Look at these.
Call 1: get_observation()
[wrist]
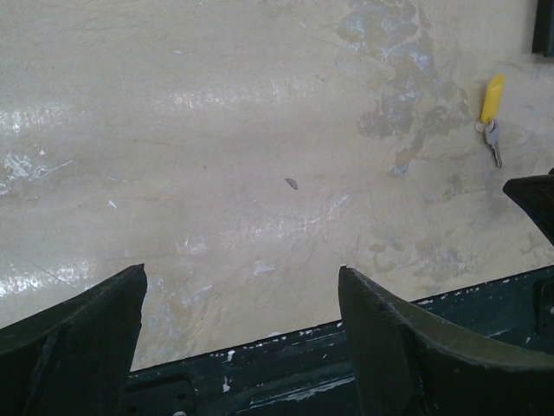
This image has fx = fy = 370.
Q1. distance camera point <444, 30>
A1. 352 millimetres

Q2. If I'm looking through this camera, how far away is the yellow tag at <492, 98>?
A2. 369 millimetres

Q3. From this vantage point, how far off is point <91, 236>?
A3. 277 millimetres

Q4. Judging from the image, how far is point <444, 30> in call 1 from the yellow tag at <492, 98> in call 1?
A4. 81 millimetres

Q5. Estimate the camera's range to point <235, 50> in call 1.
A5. 290 millimetres

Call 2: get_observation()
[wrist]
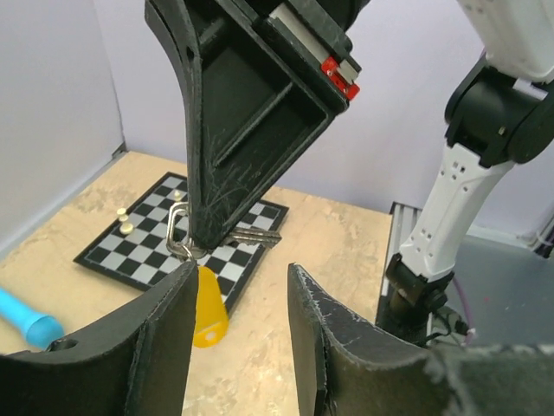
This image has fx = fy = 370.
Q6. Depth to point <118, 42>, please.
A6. 854 millimetres

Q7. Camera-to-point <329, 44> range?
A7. 154 millimetres

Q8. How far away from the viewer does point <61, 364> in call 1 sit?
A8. 80 millimetres

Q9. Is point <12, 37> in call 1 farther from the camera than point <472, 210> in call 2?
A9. No

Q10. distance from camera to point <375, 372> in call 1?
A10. 103 millimetres

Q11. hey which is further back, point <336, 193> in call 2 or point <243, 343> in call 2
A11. Point <336, 193> in call 2

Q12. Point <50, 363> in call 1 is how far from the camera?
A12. 76 millimetres

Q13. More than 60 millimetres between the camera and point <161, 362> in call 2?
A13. Yes

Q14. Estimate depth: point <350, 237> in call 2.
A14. 796 millimetres

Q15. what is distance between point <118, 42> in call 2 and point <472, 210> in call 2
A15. 823 millimetres

